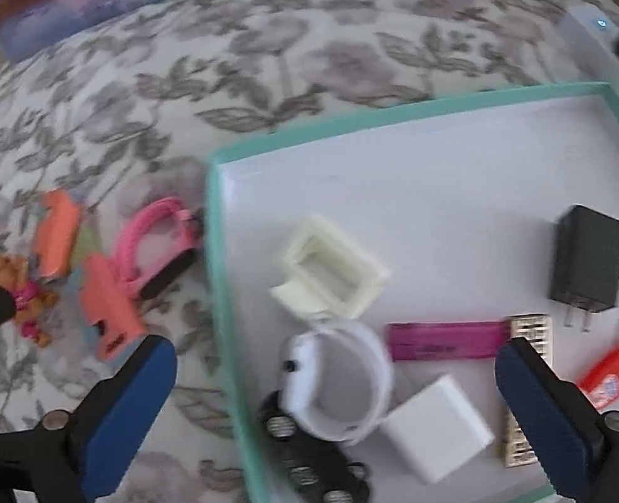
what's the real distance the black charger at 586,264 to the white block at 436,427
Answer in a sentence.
Measured in 3D, the distance from the black charger at 586,264 to the white block at 436,427 is 11.7 centimetres.
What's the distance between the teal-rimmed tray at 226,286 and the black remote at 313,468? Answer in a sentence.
A straight line from the teal-rimmed tray at 226,286 to the black remote at 313,468 would be 10.5 centimetres long.
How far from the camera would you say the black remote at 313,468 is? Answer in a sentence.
The range from the camera to the black remote at 313,468 is 15.9 centimetres.
